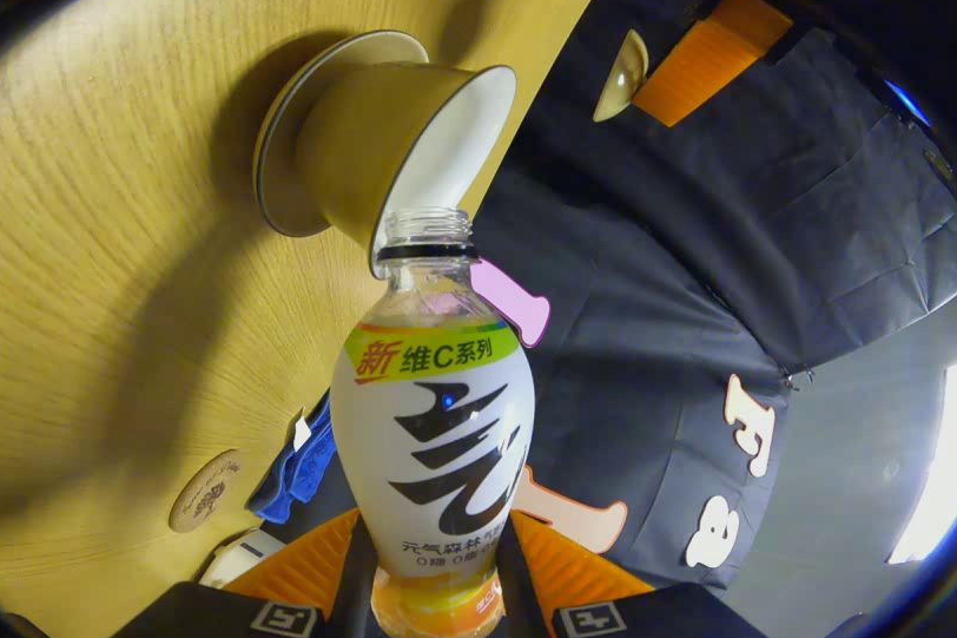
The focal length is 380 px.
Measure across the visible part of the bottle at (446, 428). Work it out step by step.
Physical size ≈ 5.2 cm
Opposite edges: (332, 428), (532, 428)
Size in pixels = 532 - 332 = 200 px
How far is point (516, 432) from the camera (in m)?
0.093
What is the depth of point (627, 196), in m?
0.791
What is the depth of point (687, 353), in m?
0.765
